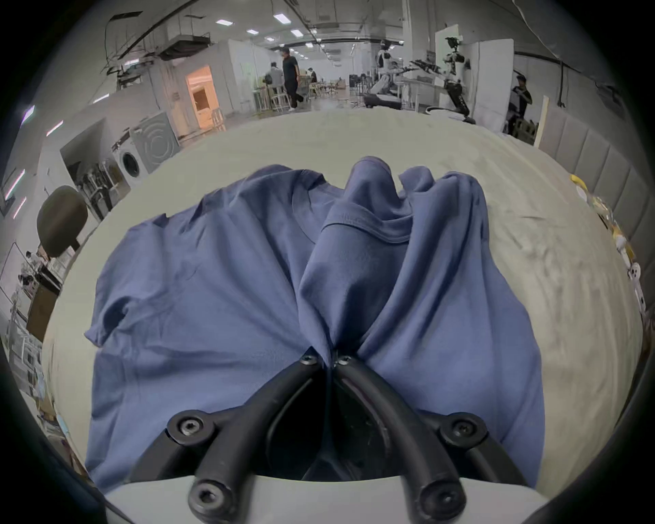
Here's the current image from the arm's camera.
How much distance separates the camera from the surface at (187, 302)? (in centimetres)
13.7 cm
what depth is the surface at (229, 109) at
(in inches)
174.8 in
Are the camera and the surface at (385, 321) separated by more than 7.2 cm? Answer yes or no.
yes
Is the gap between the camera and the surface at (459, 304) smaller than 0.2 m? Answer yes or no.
yes
